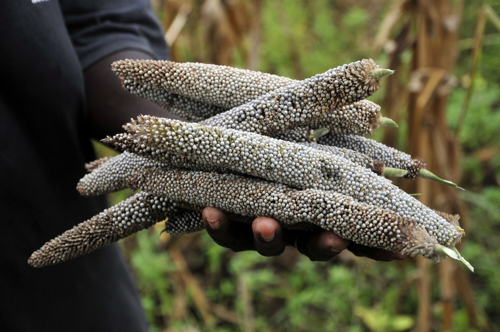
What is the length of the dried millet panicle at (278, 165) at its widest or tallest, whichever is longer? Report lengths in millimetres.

205

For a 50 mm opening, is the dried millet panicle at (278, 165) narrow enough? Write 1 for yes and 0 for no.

1

